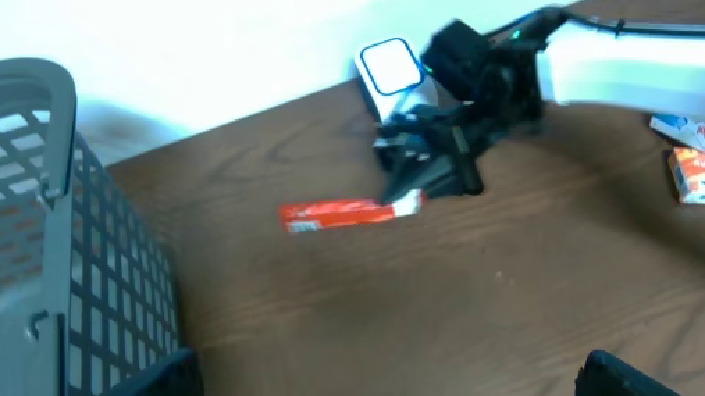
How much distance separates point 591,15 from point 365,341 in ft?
2.204

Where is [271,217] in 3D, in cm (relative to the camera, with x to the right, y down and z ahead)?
(-10.7, 2.7, 61.7)

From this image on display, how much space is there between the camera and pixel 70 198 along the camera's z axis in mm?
314

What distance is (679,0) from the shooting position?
752 mm

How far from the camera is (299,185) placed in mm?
640

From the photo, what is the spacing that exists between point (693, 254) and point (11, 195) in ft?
2.437

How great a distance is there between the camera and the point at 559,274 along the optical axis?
0.508 meters

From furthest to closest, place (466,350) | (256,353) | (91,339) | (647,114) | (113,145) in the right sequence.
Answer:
(113,145) → (647,114) → (256,353) → (466,350) → (91,339)

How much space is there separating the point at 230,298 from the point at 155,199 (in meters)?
0.209

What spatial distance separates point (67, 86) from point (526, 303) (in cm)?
48.1

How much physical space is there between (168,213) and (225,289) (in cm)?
15.8

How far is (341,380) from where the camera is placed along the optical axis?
48.1cm

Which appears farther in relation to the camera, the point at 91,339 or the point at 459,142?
the point at 459,142

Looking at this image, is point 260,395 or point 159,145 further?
point 159,145

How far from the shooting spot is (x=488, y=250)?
539 millimetres

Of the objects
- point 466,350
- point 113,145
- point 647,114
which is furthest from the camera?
point 113,145

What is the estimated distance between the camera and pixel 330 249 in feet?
1.887

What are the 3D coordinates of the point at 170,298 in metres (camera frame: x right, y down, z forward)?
(-0.205, 0.114, 0.521)

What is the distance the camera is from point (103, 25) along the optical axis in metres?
0.572

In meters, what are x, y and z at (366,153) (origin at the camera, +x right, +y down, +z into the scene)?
(0.021, -0.064, 0.656)

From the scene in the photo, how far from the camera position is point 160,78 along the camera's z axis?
25.52 inches

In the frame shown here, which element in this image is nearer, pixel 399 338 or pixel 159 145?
pixel 399 338

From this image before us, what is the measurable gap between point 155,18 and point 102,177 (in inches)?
10.18
